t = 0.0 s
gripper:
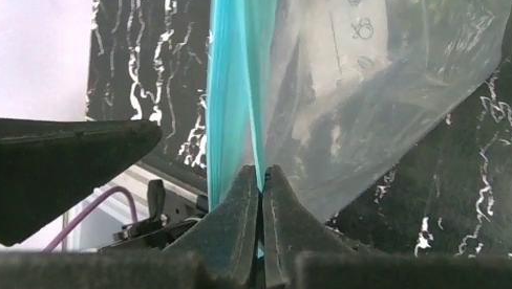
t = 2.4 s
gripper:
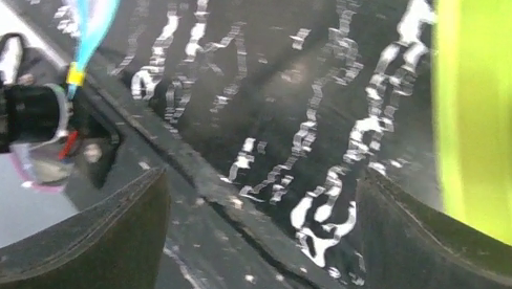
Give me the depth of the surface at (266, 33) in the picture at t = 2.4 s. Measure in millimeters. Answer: 345mm
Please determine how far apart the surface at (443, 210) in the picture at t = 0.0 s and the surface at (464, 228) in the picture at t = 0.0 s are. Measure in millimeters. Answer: 20mm
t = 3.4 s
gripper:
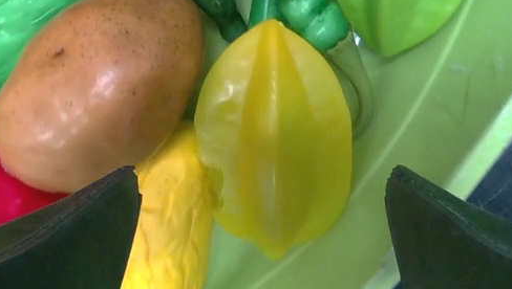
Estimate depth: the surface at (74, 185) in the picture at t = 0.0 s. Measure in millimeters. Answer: 188mm
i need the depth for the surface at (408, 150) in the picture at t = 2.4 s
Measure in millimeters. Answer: 288mm
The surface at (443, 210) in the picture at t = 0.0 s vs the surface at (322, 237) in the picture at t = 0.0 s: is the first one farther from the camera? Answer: yes
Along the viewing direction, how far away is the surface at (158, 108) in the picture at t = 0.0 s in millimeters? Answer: 570mm
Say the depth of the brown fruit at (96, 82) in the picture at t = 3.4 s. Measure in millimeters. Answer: 140mm
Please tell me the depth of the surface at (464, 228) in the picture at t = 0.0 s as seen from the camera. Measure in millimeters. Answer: 353mm
